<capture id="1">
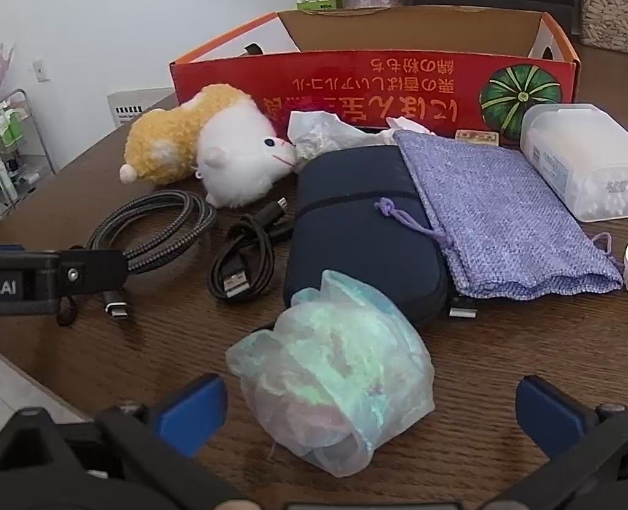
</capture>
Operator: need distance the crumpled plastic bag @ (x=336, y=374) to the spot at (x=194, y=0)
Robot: roughly 42.6 in
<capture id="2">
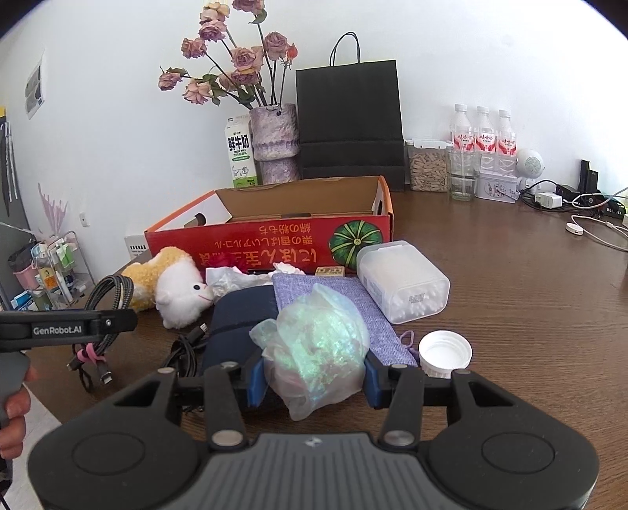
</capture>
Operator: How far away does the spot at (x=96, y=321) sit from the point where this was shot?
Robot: roughly 6.1 in
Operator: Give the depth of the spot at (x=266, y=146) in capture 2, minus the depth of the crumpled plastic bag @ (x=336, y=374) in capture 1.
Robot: 22.3 in
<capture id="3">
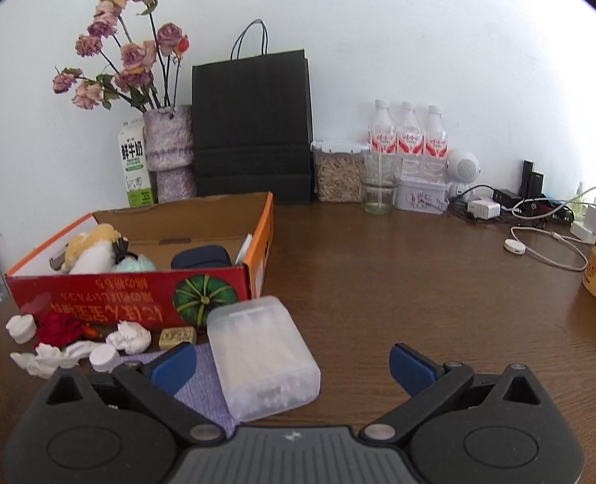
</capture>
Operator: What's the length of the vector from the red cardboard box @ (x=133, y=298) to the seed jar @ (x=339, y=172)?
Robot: roughly 18.5 in
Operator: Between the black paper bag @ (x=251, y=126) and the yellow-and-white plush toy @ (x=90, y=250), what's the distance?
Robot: roughly 15.9 in
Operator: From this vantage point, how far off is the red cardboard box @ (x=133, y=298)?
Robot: roughly 9.2 in
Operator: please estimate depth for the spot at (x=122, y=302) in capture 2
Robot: roughly 8.6 in
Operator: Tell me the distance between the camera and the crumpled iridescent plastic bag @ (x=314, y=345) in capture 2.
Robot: roughly 4.6 in
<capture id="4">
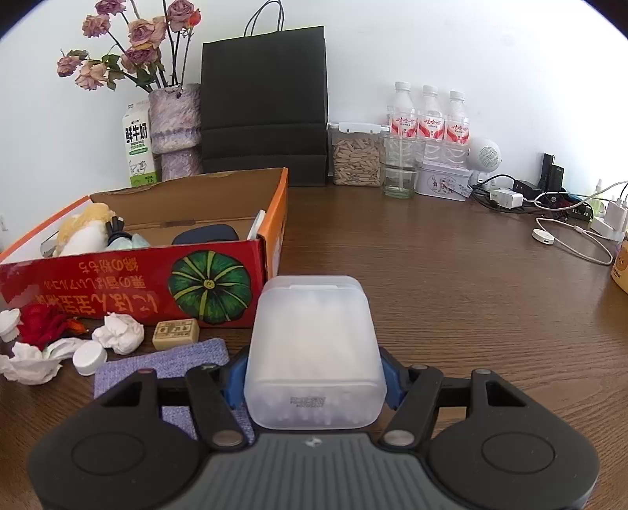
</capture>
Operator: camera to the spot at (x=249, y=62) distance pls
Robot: roughly 17.0 in
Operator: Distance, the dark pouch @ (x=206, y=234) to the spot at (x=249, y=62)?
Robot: roughly 15.7 in
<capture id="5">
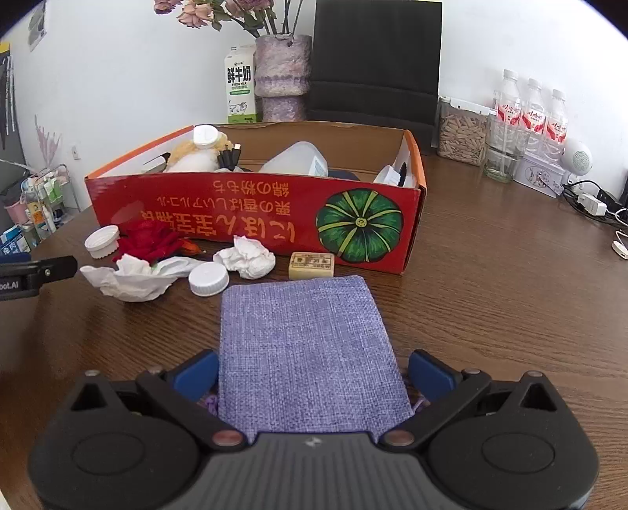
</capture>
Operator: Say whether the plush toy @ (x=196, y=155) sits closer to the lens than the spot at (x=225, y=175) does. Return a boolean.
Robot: false
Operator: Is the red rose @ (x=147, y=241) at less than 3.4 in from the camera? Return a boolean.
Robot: false
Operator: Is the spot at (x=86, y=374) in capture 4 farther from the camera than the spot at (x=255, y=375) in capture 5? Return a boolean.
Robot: true
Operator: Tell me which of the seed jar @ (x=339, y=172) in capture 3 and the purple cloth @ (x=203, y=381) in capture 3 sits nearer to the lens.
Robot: the purple cloth
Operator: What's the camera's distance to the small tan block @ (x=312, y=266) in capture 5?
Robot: roughly 8.0 in
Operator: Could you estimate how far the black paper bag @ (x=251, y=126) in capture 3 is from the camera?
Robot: roughly 22.8 in
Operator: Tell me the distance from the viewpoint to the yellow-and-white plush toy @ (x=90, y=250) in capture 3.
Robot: roughly 11.7 in
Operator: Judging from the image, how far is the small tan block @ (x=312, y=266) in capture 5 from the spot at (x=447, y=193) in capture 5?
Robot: roughly 10.2 in
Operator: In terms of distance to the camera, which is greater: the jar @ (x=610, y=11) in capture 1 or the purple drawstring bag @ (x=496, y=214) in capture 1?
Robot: the jar
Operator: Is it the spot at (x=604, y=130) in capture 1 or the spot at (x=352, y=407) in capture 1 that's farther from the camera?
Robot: the spot at (x=604, y=130) in capture 1
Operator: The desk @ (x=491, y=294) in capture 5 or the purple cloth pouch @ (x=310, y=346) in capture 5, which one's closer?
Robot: the purple cloth pouch
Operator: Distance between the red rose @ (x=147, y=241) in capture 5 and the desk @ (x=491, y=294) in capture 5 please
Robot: roughly 10.6 in
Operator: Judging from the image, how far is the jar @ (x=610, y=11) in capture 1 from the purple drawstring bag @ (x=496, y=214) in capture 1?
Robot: roughly 21.8 in
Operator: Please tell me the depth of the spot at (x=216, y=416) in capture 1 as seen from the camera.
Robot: roughly 4.8 in
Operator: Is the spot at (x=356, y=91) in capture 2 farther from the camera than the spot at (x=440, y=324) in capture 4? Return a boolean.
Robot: true
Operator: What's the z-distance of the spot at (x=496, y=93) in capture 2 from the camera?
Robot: roughly 20.9 in
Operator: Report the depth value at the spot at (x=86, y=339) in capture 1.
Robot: roughly 8.8 in
